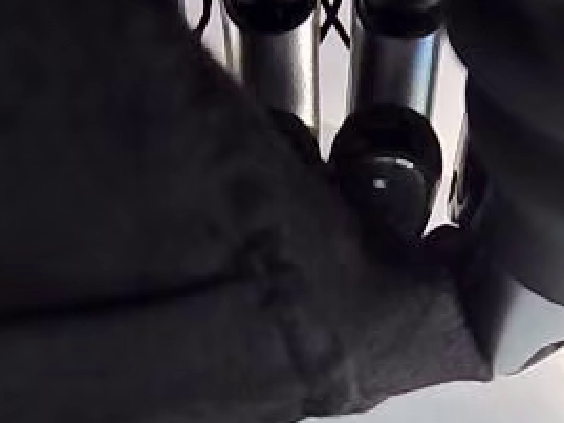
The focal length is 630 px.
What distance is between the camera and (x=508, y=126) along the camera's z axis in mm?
67

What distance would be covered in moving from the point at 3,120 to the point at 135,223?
0.52 inches

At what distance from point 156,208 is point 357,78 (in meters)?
0.07

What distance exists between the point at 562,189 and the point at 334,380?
0.132 feet

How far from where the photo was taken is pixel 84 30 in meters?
0.06

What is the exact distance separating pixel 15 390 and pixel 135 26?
0.03 m

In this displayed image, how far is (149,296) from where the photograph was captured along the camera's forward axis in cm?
6.3

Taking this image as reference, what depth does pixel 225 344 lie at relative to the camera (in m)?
0.07

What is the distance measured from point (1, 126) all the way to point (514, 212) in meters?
0.05

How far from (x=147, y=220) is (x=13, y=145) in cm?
1.3

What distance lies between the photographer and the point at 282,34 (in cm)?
12.7

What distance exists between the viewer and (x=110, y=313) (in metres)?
0.06

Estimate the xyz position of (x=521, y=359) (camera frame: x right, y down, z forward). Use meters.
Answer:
(0.037, 0.023, 0.093)

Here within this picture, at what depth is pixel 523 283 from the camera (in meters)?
0.08

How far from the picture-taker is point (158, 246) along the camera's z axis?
0.211 ft

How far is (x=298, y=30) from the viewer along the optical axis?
13.0 centimetres

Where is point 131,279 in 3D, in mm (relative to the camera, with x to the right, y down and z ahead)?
(-14, 7, 62)

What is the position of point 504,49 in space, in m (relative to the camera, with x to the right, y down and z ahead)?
(0.021, -0.016, 0.062)
